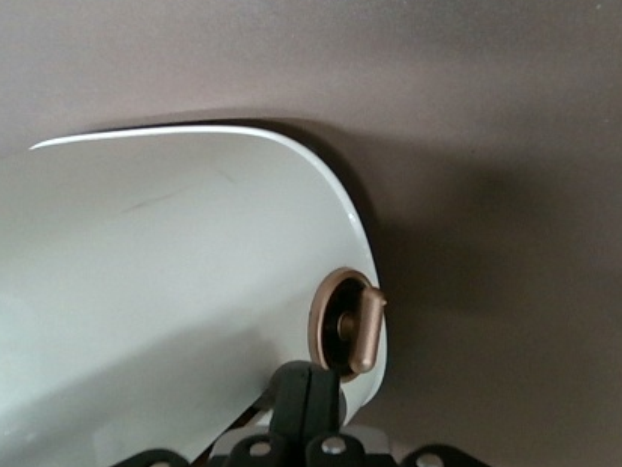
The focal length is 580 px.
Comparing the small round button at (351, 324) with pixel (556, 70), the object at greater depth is the small round button at (351, 324).
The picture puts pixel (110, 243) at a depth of 16 cm.
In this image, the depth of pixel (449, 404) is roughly 25 cm.
